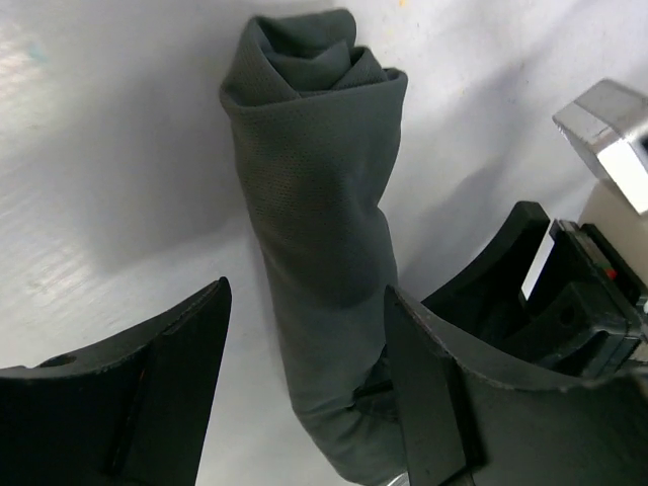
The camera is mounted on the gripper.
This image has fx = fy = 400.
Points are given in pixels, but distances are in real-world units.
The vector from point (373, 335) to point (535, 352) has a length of 2.7 in.
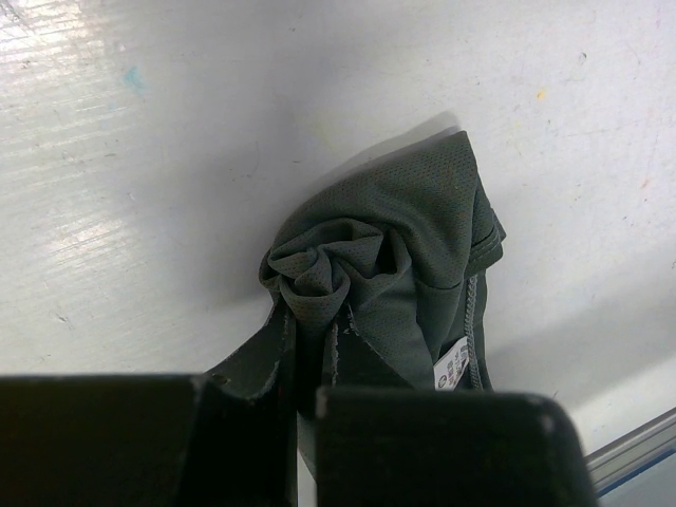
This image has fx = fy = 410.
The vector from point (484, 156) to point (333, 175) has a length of 2.5 in.
